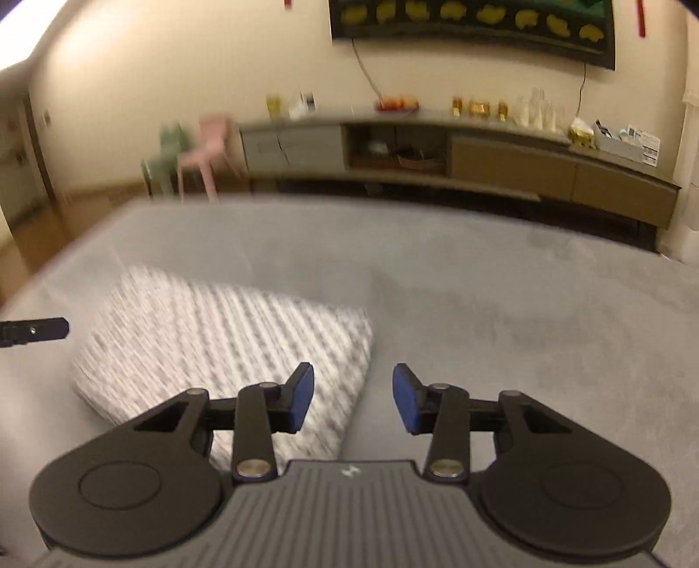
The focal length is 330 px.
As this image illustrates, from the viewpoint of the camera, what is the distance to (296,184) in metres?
1.742

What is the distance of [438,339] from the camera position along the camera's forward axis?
10.83 inches

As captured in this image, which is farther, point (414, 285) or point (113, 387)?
point (414, 285)

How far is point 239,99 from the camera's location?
169.2 centimetres

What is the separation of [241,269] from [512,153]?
1243 mm

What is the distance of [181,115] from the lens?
73.13 inches

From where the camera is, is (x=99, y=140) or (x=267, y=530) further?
(x=99, y=140)

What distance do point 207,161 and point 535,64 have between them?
192.5 cm

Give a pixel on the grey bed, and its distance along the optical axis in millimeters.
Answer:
[503,306], 297 millimeters

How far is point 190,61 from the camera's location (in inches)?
61.53

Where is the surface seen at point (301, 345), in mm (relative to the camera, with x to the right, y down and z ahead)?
(-41, 36, 256)

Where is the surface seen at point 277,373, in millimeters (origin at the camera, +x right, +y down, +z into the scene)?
(-56, 55, 235)

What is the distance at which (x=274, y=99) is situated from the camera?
63.77 inches

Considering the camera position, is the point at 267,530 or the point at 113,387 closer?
the point at 267,530

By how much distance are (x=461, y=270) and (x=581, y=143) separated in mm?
1388

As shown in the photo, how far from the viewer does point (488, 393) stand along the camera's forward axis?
229 mm

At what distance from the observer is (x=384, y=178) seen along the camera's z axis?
141.7 centimetres

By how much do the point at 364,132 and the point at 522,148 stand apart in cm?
77.2
